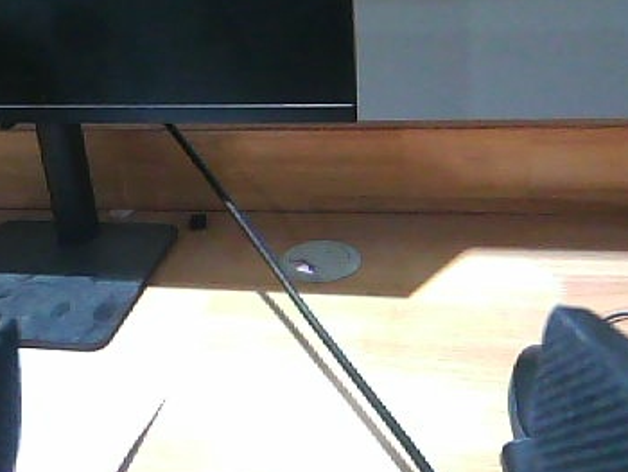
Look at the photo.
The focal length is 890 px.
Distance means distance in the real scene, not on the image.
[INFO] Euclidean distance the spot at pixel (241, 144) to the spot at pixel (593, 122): 29.7 cm.
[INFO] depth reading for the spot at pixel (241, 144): 78.8 cm.
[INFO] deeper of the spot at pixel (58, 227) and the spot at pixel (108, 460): The spot at pixel (58, 227).
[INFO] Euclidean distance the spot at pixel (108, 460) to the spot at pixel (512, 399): 23.5 cm.
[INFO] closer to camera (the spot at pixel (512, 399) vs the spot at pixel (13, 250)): The spot at pixel (512, 399).
